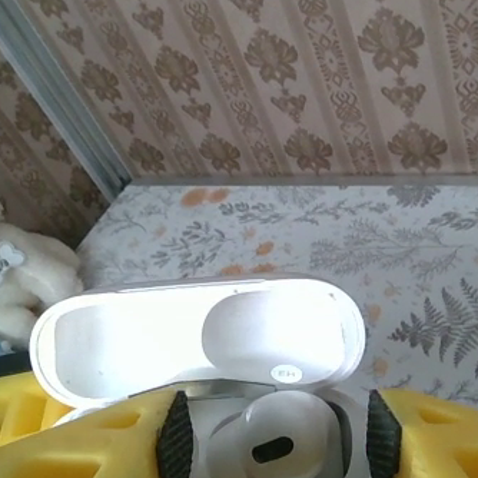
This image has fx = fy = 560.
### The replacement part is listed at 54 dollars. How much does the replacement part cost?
54 dollars

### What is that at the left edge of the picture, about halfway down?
It looks like a cream-colored plush toy.

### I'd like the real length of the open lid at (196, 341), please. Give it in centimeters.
5.9

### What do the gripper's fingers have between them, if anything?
A white earbud case

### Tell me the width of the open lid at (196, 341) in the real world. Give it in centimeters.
1.7

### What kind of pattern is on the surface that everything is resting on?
Leaves and plants on a pale background

